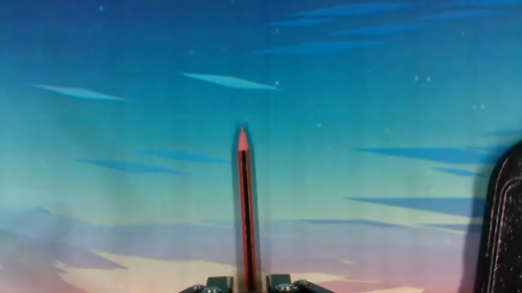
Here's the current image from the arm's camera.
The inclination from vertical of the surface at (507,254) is 87°.
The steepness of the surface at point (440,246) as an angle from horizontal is 0°.
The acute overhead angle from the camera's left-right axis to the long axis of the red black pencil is 87°.
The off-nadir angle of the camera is 4°.
